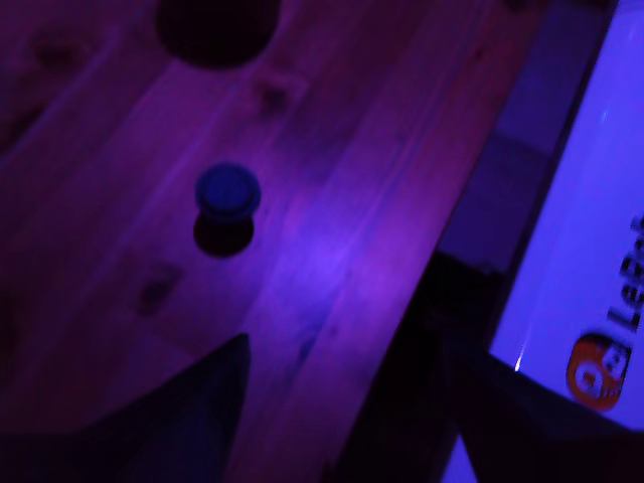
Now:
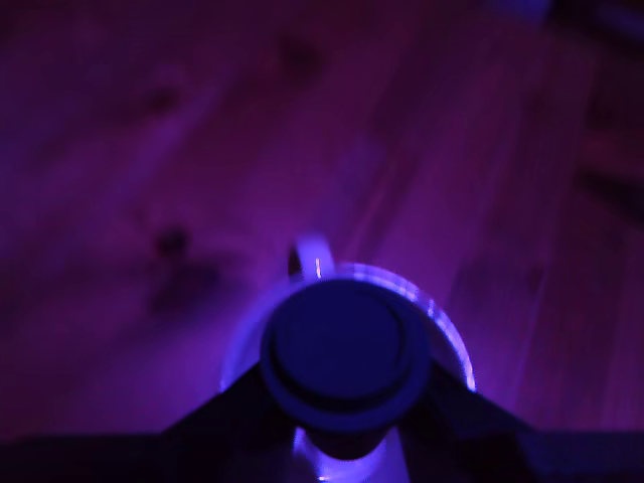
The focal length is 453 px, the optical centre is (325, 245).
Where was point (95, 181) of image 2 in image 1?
out of view
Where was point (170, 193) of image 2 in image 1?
out of view
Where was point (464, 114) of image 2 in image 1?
out of view
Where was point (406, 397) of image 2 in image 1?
on the gripper
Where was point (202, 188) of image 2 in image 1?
out of view
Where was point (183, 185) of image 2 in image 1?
out of view
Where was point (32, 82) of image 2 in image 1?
out of view
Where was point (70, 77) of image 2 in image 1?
out of view
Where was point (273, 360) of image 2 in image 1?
on the gripper
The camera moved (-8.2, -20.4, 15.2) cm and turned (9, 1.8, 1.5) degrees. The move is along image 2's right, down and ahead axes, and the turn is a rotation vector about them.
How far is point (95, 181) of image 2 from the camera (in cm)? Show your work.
Same point in image 1: out of view, so can't triangulate
Depth by eye ≈ 26.0 cm
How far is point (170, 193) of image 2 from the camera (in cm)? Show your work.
Same point in image 1: out of view, so can't triangulate
Depth by eye ≈ 26.3 cm
